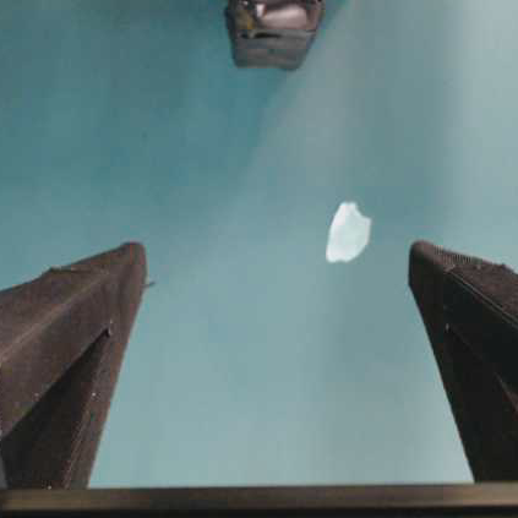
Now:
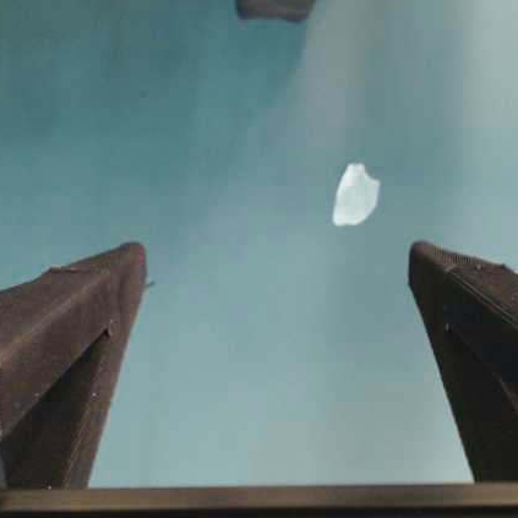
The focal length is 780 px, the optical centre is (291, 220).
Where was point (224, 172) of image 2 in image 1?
[221, 210]
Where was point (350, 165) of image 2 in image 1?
[343, 204]
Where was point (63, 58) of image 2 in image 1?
[66, 102]
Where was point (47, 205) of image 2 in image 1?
[51, 243]
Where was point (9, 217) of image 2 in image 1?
[14, 255]
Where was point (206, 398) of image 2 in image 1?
[205, 429]
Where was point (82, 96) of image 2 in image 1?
[85, 138]
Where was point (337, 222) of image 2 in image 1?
[330, 258]
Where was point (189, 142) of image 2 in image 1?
[187, 182]
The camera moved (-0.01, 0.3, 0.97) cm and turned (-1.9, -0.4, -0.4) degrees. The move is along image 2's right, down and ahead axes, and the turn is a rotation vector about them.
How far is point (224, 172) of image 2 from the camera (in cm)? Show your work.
Same point in image 1: (221, 210)
Lens distortion: small
Without the rotation = (221, 210) rotated by (1.9, 0.4, 0.4) degrees = (227, 184)
Disparity in y = 184 − 172 = 12 px
Pixels from centre = 184 − 220 = -36 px
Depth = (focal length × move down − pixels from centre × move ahead) / disparity = (780 × 0.3 − (-36) × 0.97) / 12 = (234 − (-34.92)) / 12 = 268.92 / 12 = 22.4 cm
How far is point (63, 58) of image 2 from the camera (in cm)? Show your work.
Same point in image 1: (66, 102)
Lens distortion: small
Without the rotation = (66, 102) rotated by (1.9, 0.4, 0.4) degrees = (72, 74)
Disparity in y = 74 − 58 = 16 px
Pixels from centre = 74 − 220 = -146 px
Depth = (focal length × move down − pixels from centre × move ahead) / disparity = (780 × 0.3 − (-146) × 0.97) / 16 = (234 − (-141.62)) / 16 = 375.62 / 16 = 23.5 cm
